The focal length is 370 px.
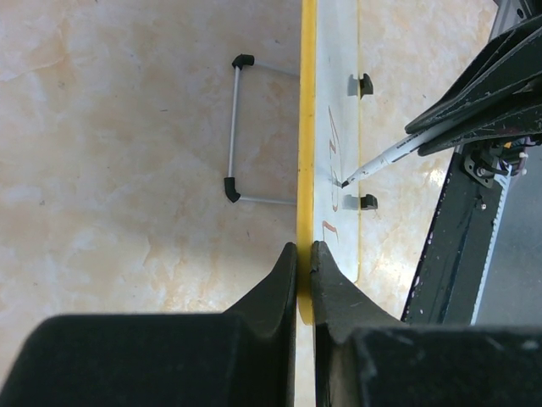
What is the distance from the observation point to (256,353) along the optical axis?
46mm

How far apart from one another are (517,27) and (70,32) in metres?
0.346

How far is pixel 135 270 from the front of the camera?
33.4 cm

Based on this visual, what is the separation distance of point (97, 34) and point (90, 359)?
0.377m

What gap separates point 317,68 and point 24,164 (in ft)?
0.880

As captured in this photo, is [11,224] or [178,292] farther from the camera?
[178,292]

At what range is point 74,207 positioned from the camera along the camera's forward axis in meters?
0.321

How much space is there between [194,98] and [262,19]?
0.129 m

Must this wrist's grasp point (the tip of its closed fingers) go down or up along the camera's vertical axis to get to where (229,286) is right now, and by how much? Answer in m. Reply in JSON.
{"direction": "down", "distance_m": 0.062}

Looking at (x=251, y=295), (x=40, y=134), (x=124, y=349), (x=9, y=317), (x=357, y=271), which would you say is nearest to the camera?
(x=124, y=349)

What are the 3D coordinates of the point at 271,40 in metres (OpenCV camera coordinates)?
(0.001, -0.186, 0.417)

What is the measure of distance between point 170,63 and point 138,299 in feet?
0.738

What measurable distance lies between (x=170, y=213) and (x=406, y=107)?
347mm

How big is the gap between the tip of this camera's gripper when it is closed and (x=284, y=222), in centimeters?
25.0

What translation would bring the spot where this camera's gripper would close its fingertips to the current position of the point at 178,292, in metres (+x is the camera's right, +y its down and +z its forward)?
(-0.099, 0.062, 0.198)

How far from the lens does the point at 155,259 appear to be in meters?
0.341

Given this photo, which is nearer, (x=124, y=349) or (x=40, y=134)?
(x=124, y=349)

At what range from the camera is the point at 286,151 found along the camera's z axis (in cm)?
40.8

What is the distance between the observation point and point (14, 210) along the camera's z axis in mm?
304

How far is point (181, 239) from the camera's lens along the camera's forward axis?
35.2cm

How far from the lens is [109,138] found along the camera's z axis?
1.108ft

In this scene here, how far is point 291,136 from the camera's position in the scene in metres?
0.413

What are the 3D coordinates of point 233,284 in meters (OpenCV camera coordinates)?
(-0.036, 0.080, 0.368)

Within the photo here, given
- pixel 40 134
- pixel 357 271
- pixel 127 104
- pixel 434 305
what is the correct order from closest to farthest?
pixel 40 134 < pixel 127 104 < pixel 357 271 < pixel 434 305

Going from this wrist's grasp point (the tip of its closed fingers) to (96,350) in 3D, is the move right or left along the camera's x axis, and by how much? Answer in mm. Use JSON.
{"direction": "left", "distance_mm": 31}

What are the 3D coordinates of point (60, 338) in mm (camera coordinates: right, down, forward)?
(-20, 13, 36)

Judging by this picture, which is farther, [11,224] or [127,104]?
[127,104]
